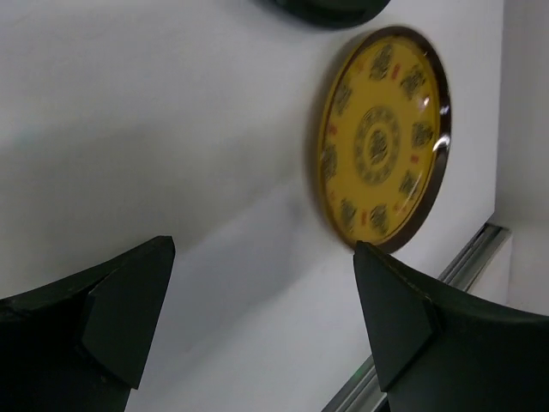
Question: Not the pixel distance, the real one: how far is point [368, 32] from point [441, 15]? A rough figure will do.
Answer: 9 cm

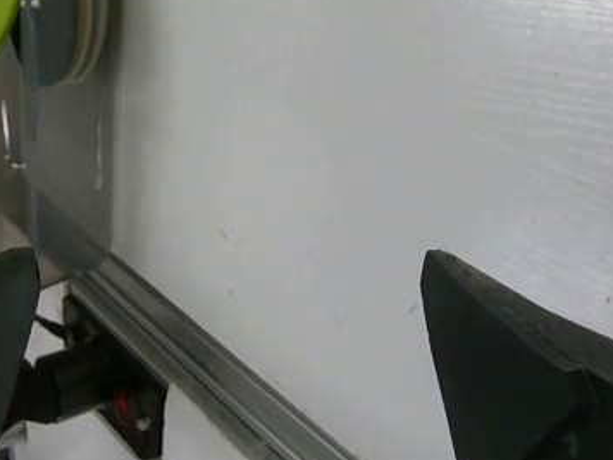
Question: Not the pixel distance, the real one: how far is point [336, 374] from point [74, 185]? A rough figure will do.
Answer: 28 cm

